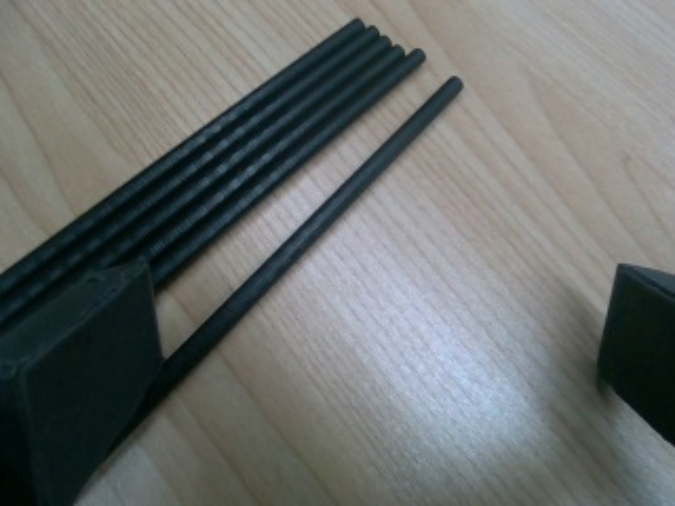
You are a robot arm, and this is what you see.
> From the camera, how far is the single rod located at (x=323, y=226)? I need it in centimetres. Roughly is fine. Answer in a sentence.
Seen from the camera, the single rod located at (x=323, y=226) lies at a depth of 10 cm.
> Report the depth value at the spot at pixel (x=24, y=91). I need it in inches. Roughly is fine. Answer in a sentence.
In this image, the depth of the spot at pixel (x=24, y=91) is roughly 5 in.
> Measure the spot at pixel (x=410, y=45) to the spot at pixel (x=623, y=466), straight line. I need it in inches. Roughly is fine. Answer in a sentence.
The direct distance between the spot at pixel (x=410, y=45) and the spot at pixel (x=623, y=466) works out to 4 in.
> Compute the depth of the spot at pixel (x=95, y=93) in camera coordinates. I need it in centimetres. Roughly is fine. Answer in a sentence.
The spot at pixel (x=95, y=93) lies at roughly 12 cm from the camera.
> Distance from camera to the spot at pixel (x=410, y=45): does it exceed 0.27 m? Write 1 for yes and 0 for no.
0
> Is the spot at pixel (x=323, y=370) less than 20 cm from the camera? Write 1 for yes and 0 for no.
1
